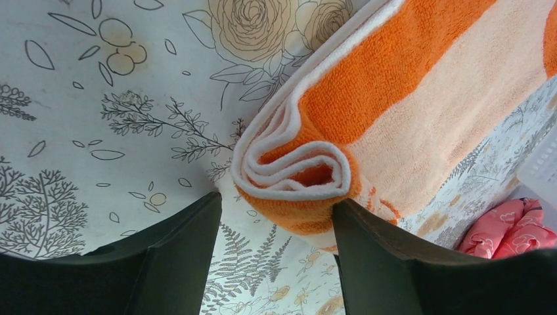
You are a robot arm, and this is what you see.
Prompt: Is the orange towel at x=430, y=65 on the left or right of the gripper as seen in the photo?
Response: That's right.

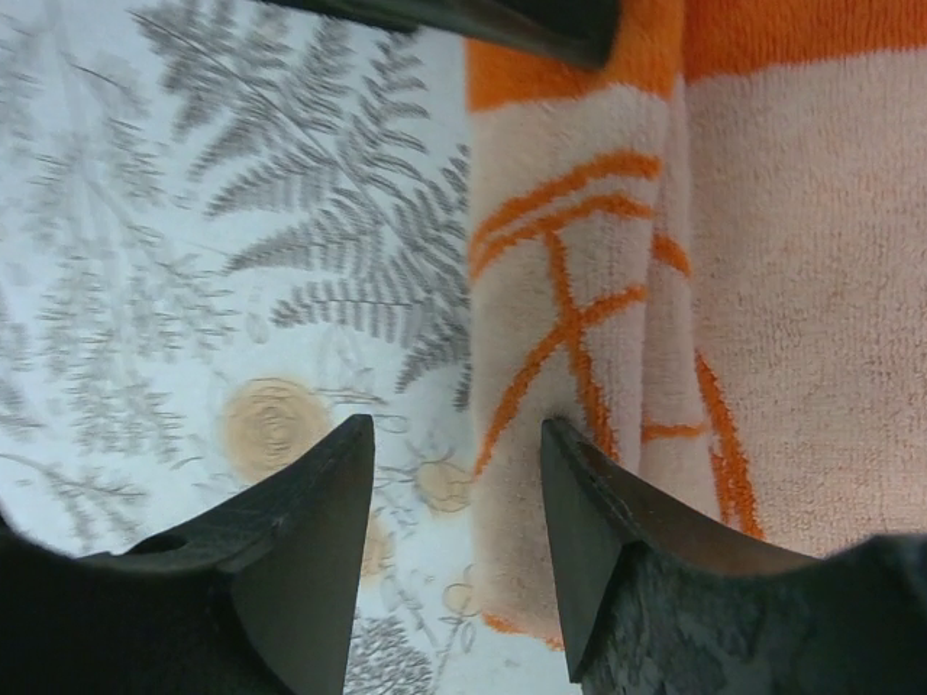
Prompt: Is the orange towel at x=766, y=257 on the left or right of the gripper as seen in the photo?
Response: That's right.

